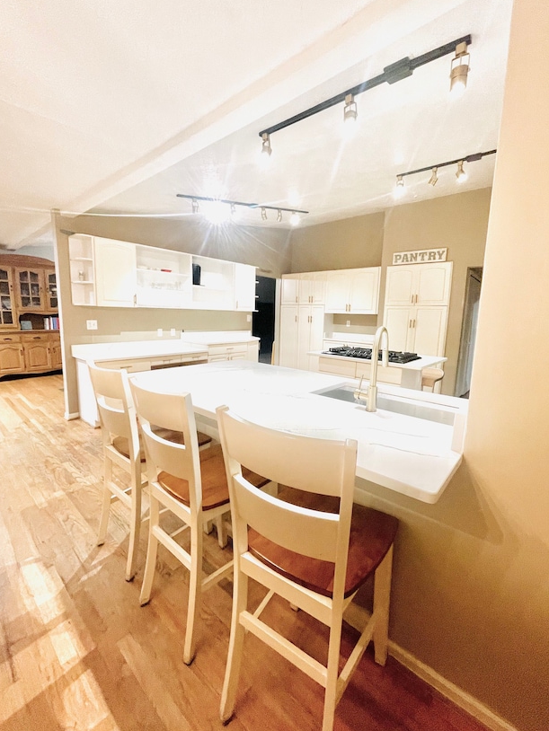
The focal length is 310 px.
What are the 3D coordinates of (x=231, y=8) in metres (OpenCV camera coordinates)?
(-0.16, -1.32, 1.14)

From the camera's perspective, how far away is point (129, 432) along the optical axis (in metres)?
1.52

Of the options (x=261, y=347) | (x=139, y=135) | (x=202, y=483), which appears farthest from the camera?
(x=261, y=347)

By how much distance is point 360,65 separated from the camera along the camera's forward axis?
1.56 metres

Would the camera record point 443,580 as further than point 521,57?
Yes

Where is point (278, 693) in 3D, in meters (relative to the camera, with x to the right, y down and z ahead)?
(0.02, 1.24, 1.19)

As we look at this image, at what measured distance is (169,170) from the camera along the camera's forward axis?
2764 mm

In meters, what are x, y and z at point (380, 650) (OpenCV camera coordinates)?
(0.43, 1.15, 1.26)

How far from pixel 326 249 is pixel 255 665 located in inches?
223

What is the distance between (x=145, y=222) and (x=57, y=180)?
1.60 meters

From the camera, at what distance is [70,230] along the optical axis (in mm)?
3592

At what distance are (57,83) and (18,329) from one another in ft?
18.8

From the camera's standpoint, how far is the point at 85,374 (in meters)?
3.65

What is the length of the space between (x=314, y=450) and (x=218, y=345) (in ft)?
13.4

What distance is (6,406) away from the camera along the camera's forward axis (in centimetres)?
446

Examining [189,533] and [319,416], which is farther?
[189,533]

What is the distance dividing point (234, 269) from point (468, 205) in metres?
3.45

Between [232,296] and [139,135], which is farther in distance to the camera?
[232,296]

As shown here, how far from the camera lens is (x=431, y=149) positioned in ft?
8.63

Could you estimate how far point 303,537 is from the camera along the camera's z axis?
0.84 meters

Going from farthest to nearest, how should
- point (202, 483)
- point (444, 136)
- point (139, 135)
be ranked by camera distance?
point (444, 136) > point (139, 135) > point (202, 483)

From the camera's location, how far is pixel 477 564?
3.42 feet

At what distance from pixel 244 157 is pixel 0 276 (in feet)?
18.2
